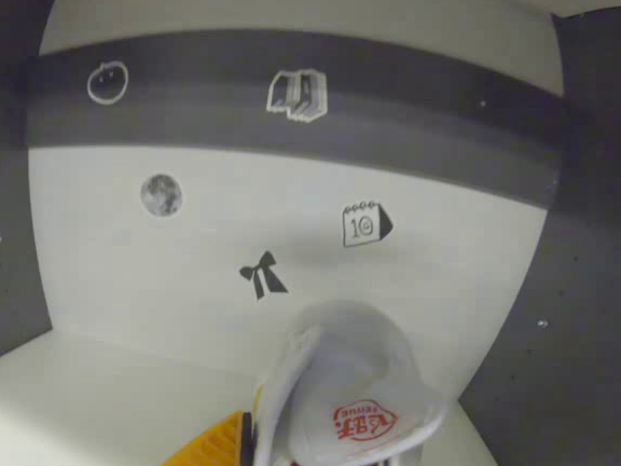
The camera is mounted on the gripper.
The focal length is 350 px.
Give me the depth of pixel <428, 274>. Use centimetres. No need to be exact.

28

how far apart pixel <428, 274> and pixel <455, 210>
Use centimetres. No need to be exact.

6

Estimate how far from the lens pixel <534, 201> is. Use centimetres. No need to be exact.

25

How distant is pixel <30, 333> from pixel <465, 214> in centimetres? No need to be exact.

45

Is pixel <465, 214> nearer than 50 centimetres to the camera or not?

Yes

